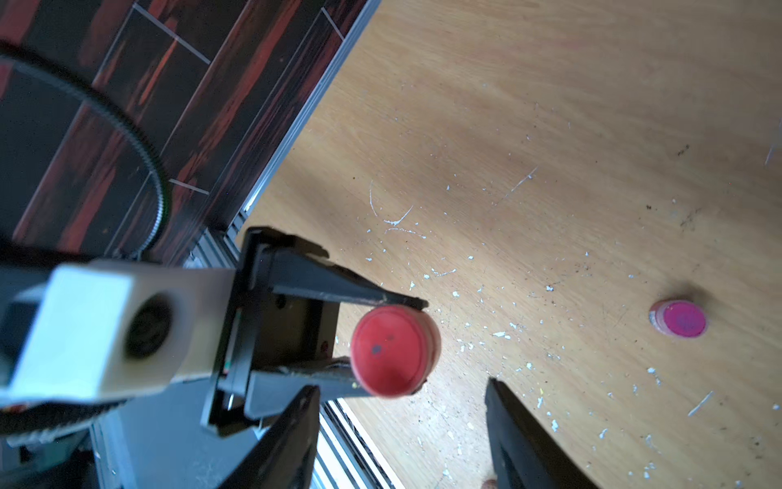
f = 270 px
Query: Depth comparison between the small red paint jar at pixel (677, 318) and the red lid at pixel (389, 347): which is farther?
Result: the small red paint jar
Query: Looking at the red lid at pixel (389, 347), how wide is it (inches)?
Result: ~1.2 in
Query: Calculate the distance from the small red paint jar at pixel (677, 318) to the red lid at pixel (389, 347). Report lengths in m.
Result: ~0.308 m
